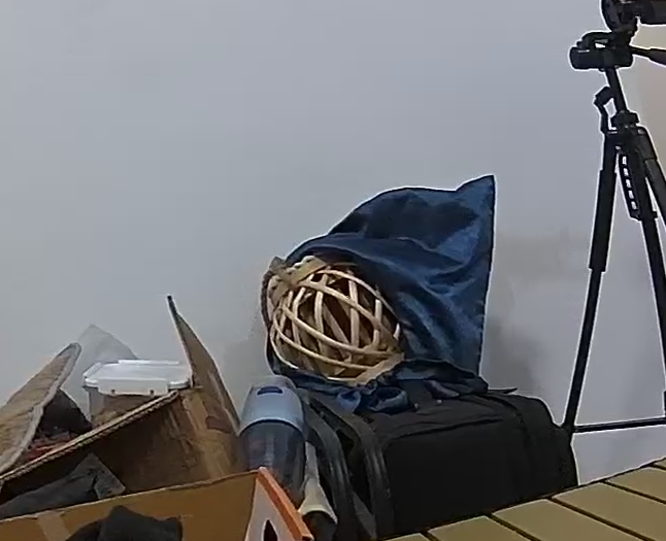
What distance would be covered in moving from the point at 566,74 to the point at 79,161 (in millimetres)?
903

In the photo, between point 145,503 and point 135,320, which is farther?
point 135,320

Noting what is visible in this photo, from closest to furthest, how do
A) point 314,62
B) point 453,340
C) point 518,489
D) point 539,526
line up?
point 539,526, point 518,489, point 453,340, point 314,62

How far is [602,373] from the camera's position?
131.5 centimetres

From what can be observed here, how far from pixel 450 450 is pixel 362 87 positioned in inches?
27.33

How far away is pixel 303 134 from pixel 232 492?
0.757 m

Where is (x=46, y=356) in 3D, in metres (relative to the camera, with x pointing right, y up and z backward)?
(-0.438, -0.127, -1.118)

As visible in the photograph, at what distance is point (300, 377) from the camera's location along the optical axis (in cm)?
106.1

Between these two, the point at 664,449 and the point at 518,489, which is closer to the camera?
the point at 518,489

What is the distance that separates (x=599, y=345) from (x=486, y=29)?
1.959 feet

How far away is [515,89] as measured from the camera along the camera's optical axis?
1.364m

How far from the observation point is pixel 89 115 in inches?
46.39

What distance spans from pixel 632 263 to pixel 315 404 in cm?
78.2

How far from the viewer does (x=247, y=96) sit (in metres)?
1.242

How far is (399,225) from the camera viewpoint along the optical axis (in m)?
1.094

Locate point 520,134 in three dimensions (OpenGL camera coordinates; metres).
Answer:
(0.345, 0.251, -1.354)

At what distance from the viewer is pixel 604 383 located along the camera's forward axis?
1.313 meters

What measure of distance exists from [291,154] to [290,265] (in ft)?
0.744

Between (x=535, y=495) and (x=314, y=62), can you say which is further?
(x=314, y=62)

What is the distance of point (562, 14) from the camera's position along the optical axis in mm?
1414

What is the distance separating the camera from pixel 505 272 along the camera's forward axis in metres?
1.314

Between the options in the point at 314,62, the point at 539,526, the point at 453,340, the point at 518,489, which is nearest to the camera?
the point at 539,526

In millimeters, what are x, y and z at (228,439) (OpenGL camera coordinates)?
(-111, -181, -806)
